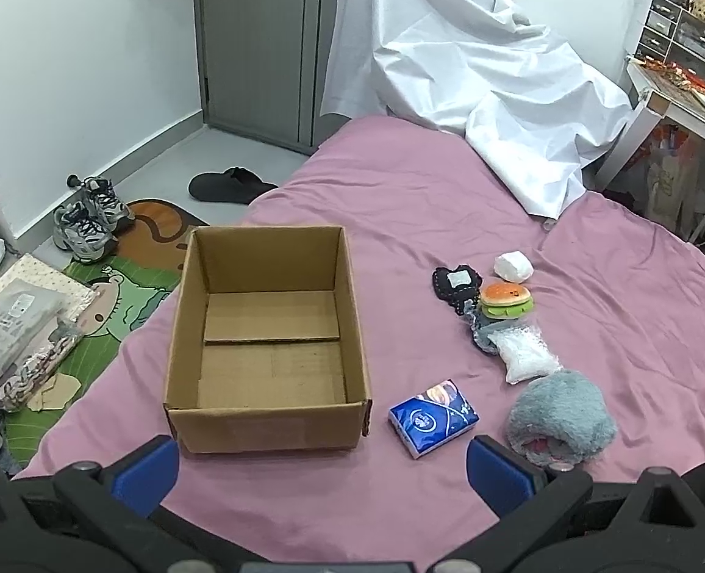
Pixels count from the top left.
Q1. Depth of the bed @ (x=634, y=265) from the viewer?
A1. 59.1 centimetres

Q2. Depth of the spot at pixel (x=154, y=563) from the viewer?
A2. 5.5 centimetres

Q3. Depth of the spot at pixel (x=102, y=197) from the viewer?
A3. 115.2 centimetres

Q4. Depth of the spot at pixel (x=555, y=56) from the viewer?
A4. 80.4 centimetres

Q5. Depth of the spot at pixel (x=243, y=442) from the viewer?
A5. 33.6 centimetres

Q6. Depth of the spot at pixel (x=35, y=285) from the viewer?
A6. 98.5 centimetres

